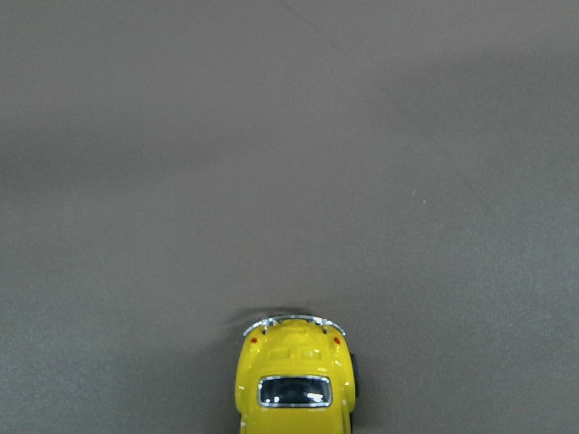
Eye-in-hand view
Question: please estimate depth for pixel <414, 223>
Answer: 187 mm

Question: How far into the scene is pixel <428, 294>, counting from the camera?
Answer: 185 mm

Question: What's the z-distance of pixel <400, 294> from the camera?
Answer: 185 mm

Question: 250 mm — is pixel <272, 407> closer than that to the camera?
Answer: yes

